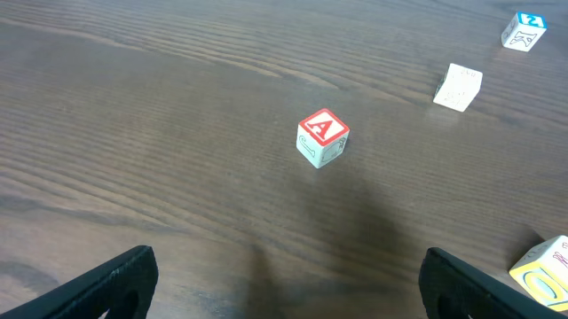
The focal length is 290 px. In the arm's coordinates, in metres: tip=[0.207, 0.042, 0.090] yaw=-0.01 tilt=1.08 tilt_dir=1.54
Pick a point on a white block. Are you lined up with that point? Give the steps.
White block: at (521, 35)
Where the gripper would land if lowered straight down: (277, 311)
Error right in the image ≈ 0.276 m
Error up in the image ≈ 0.288 m
Image right, in the arm's axes = (cos(yaw), sin(yaw)) = (cos(-0.01), sin(-0.01)) = (1.000, -0.010)
Image up, in the arm's axes = (-sin(yaw), cos(yaw)) = (0.010, 1.000)
Move = error right * image right + error up * image up = 0.276 * (1.000, -0.010) + 0.288 * (0.010, 1.000) = (0.279, 0.285) m
Target = tip + move = (0.207, 0.042) + (0.279, 0.285) = (0.486, 0.327) m
Length of the move = sqrt(0.279^2 + 0.285^2) = 0.399 m
Lined up (within 0.02 m)? 0.399 >= 0.02, so no
